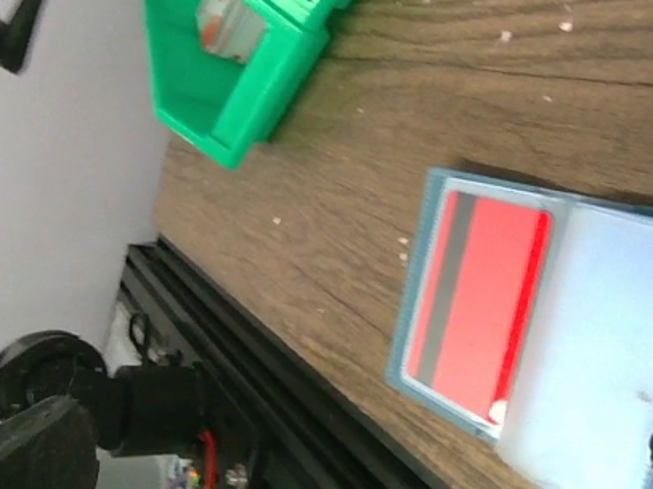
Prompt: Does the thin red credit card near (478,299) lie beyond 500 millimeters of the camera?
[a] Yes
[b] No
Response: [b] No

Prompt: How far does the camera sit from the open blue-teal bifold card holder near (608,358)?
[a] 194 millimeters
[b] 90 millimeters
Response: [a] 194 millimeters

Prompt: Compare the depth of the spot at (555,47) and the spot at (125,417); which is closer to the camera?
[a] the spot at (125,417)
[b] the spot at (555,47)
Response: [b] the spot at (555,47)

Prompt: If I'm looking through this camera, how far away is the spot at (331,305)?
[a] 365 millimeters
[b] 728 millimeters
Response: [a] 365 millimeters

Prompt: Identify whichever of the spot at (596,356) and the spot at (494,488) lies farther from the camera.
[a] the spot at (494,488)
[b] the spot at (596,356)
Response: [a] the spot at (494,488)

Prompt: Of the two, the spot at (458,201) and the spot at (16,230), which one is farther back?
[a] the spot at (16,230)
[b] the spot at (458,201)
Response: [a] the spot at (16,230)

